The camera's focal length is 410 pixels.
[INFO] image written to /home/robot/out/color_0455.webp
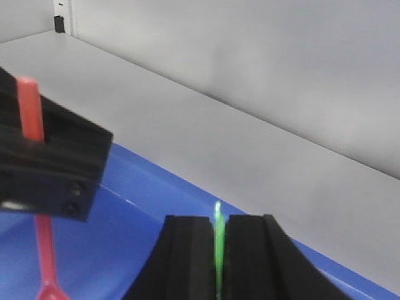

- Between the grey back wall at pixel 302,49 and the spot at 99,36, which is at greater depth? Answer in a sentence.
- Out of the grey back wall at pixel 302,49 and the spot at 99,36, the one further from the camera is the spot at 99,36.
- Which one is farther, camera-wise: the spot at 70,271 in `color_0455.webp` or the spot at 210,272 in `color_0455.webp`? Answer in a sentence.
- Ranking the spot at 70,271 in `color_0455.webp` and the spot at 210,272 in `color_0455.webp` by depth, the farther comes out as the spot at 70,271 in `color_0455.webp`.
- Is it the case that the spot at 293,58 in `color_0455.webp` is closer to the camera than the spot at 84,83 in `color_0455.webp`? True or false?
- true
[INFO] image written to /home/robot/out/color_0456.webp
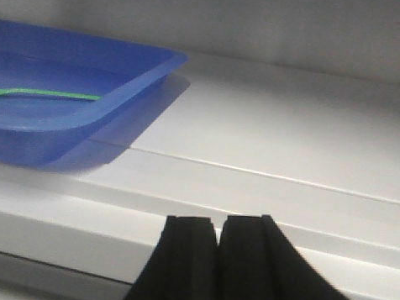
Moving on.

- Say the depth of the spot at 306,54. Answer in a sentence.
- The camera sees the spot at 306,54 at a depth of 57.1 cm.
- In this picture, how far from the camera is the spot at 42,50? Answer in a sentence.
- In camera coordinates, the spot at 42,50 has a depth of 43.3 cm.
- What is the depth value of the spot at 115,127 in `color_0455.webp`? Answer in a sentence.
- The camera sees the spot at 115,127 in `color_0455.webp` at a depth of 45.5 cm.
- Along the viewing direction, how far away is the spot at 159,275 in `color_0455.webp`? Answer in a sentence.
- Seen from the camera, the spot at 159,275 in `color_0455.webp` lies at a depth of 8.5 cm.
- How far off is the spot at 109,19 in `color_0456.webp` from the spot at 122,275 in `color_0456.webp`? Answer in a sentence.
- The actual distance between the spot at 122,275 in `color_0456.webp` and the spot at 109,19 in `color_0456.webp` is close to 50.9 cm.
